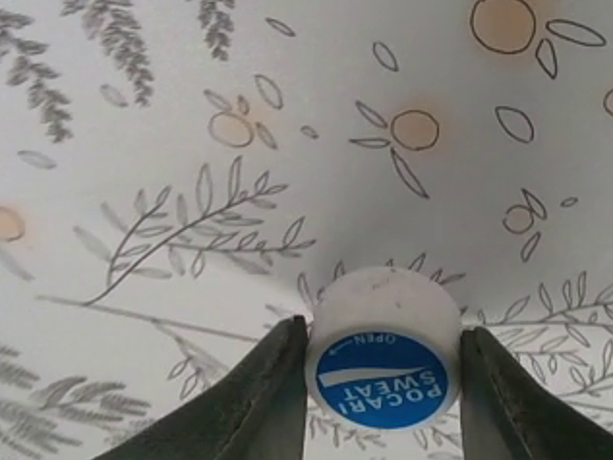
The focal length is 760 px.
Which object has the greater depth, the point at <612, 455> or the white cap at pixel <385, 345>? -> The white cap at pixel <385, 345>.
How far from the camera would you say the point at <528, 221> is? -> About 14.0 cm.
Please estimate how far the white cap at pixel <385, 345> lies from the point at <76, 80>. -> About 7.4 cm.
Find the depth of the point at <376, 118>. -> About 13.6 cm.
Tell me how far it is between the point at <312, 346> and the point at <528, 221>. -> About 4.7 cm.
